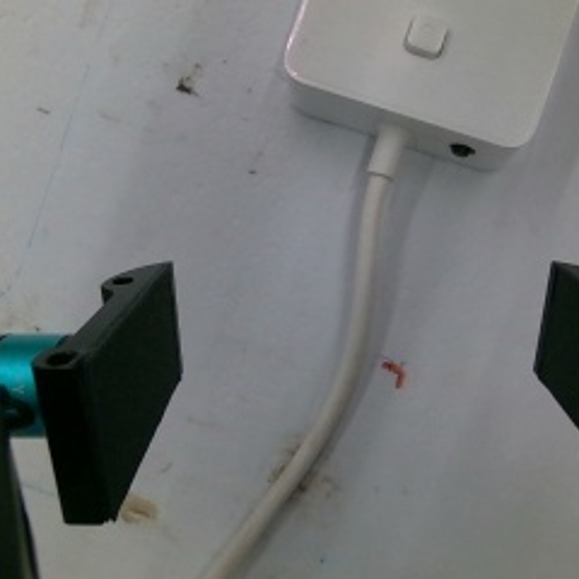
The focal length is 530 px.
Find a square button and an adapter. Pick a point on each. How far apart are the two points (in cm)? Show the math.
Square button: pixel (428, 30), depth ≈ 16.9 cm
Adapter: pixel (440, 66), depth ≈ 16.9 cm
Gap in the image plane ≈ 1.2 cm
Depth gap = 16.9 − 16.9 = 0.0 cm
Total distance = √(gap in the image plane² + depth gap²) = √(1.2² + 0.0²) = 1.2 cm
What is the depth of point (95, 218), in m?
0.20
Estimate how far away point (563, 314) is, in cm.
10.6
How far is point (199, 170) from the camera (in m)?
0.20
